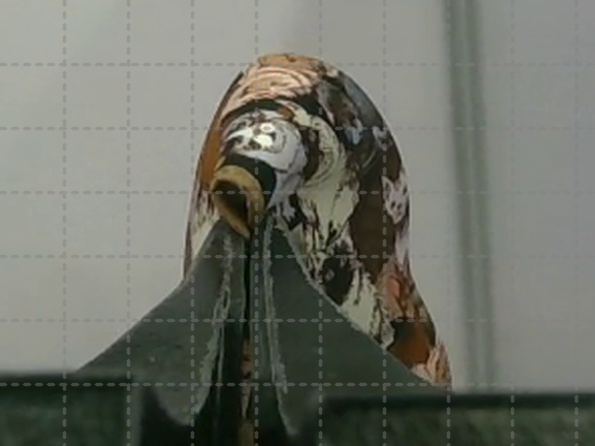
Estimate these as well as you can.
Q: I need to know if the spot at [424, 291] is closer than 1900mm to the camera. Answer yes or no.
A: yes
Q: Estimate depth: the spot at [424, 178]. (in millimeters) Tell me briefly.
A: Roughly 844mm.
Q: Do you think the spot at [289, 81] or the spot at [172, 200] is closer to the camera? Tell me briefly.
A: The spot at [289, 81] is closer to the camera.
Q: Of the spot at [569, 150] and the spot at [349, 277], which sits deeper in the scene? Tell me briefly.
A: The spot at [569, 150] is the more distant one.
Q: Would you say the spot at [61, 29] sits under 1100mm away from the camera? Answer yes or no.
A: yes
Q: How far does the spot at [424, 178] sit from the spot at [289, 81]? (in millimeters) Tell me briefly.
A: It comes to 683mm.
